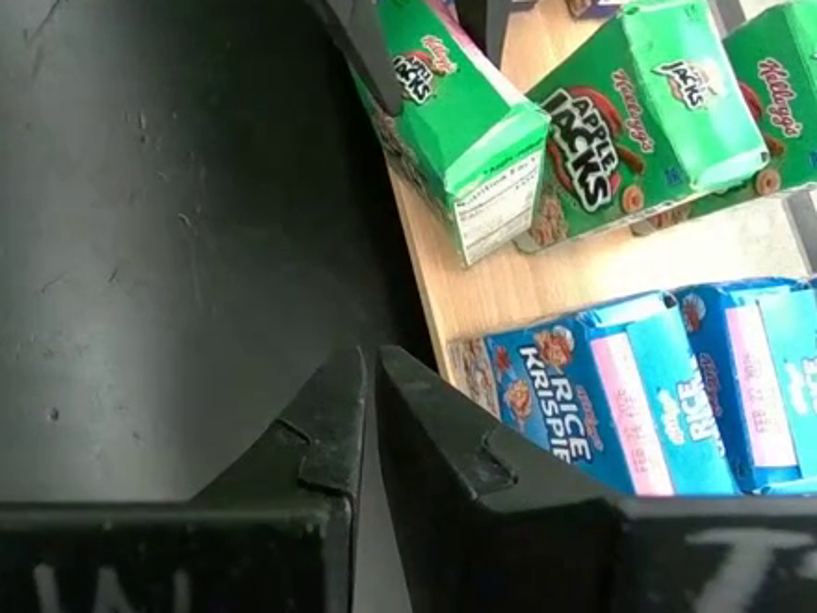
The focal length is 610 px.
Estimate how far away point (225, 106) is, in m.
0.365
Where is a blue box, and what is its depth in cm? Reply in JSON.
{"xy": [754, 327], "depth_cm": 20.7}
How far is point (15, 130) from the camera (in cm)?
34.0
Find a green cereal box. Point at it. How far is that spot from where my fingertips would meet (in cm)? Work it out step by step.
Where the fingertips would meet: at (382, 382), depth: about 10.9 cm
Green cereal box: at (654, 142), depth: about 22.7 cm
Forward = object depth - fingertip depth = 22.7 - 10.9 = 11.8 cm
Right of the fingertips: about 11.4 cm
Down from the fingertips: about -7.0 cm
Straight-line distance = sqrt(forward^2 + right^2 + down^2) = sqrt(11.8^2 + 11.4^2 + (-7.0)^2) = 17.8 cm
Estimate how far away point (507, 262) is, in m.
0.331
